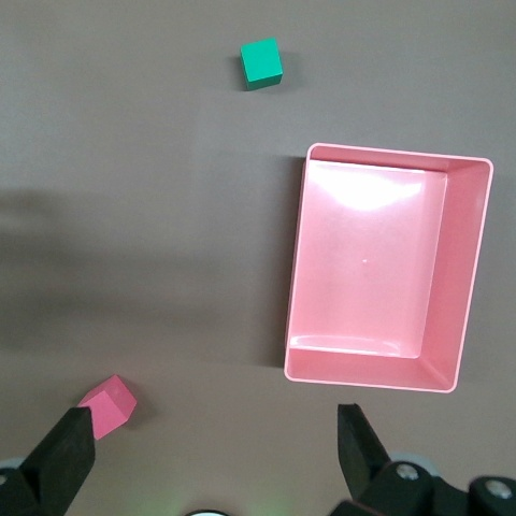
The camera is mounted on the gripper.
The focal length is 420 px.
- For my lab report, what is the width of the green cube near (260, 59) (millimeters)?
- approximately 51 mm
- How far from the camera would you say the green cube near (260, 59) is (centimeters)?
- approximately 56.5 cm
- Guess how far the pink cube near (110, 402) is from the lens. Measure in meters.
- approximately 0.625 m
